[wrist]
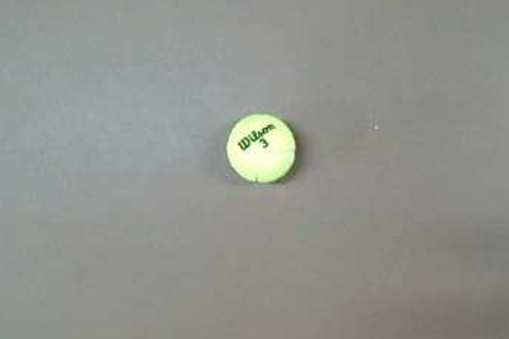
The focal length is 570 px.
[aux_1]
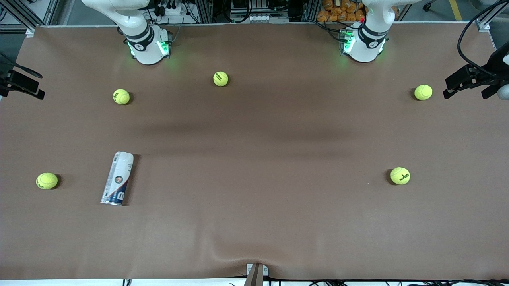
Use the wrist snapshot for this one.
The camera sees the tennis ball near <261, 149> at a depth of 0.55 m.
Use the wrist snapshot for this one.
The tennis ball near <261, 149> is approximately 0.07 m in width.
